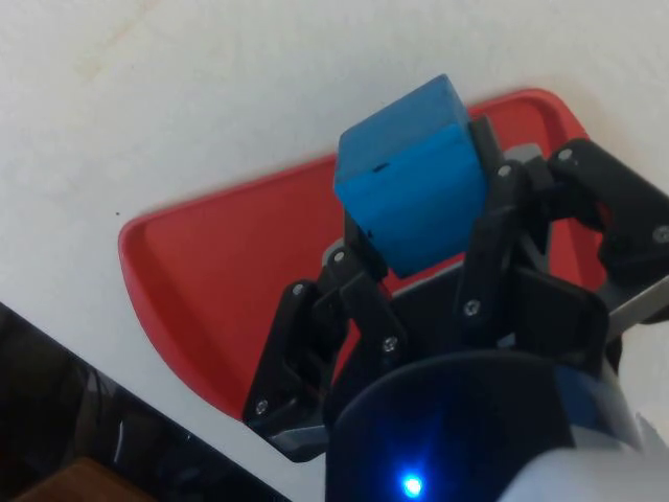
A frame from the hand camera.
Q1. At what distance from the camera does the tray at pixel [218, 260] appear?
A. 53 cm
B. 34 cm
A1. A

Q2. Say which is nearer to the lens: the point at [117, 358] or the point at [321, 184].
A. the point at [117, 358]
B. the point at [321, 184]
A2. B

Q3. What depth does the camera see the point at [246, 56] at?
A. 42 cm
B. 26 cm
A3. A

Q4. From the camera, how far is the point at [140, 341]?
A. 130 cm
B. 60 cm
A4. B

